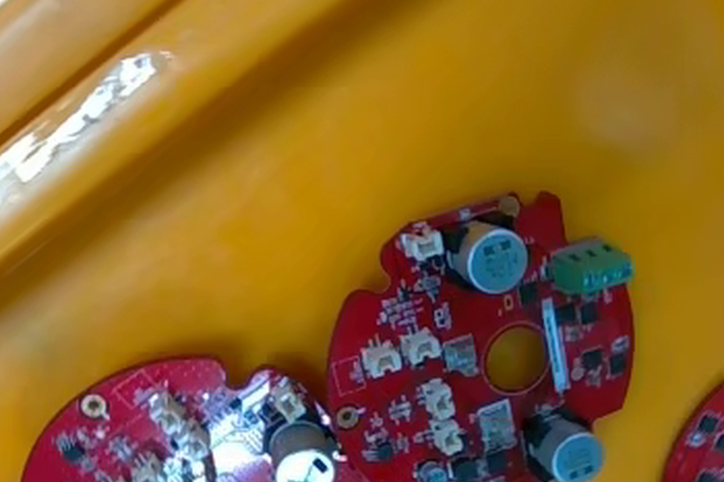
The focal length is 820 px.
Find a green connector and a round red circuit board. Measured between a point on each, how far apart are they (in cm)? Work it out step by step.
Green connector: pixel (590, 265), depth ≈ 21.0 cm
Round red circuit board: pixel (181, 431), depth ≈ 21.1 cm
Difference in the image plane ≈ 11.4 cm
Depth difference = 21.1 − 21.0 = 0.1 cm
Distance = √(difference in the image plane² + depth difference²) = √(11.4² + 0.1²) = 11.4 cm
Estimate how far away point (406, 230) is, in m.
0.206
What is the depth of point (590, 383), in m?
0.234
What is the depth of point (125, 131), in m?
0.141
